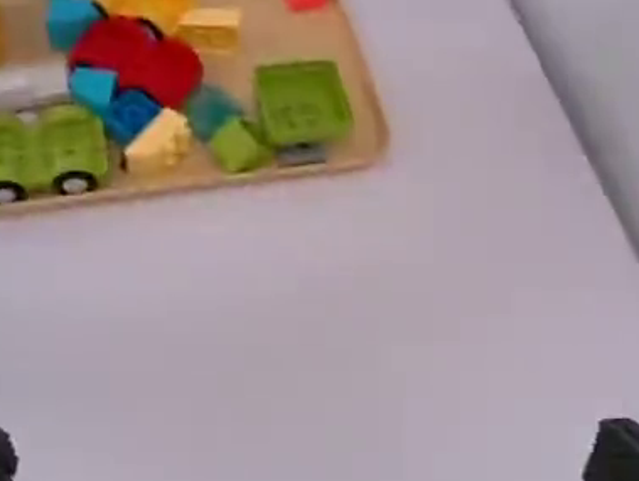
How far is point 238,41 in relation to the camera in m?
0.553

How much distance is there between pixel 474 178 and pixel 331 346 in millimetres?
187

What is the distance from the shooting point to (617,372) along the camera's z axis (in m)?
0.462

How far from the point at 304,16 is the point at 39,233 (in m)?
0.295

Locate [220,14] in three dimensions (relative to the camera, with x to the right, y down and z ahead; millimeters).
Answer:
(-80, -181, 521)

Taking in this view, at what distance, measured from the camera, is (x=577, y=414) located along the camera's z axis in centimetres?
44.2

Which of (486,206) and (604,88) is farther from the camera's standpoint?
(604,88)

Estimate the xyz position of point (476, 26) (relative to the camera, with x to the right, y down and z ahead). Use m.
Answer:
(0.146, -0.200, 0.614)

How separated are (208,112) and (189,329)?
6.67 inches

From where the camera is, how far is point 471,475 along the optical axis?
0.412 metres

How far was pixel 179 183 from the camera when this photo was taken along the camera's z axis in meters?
0.471

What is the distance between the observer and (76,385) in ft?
1.315

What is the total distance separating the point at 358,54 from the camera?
0.560 metres

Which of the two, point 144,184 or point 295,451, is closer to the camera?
point 295,451

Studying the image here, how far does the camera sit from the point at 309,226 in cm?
48.0

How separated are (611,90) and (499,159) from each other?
0.380 ft

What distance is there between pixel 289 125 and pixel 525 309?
0.212m

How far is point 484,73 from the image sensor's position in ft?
1.915

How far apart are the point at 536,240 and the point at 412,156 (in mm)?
115

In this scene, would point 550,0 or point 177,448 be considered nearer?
point 177,448

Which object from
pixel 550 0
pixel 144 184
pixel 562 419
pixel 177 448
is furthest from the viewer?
pixel 550 0

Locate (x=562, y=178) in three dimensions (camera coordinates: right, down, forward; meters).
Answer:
(0.196, -0.051, 0.539)

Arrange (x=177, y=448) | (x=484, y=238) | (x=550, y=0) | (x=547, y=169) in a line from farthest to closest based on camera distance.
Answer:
1. (x=550, y=0)
2. (x=547, y=169)
3. (x=484, y=238)
4. (x=177, y=448)
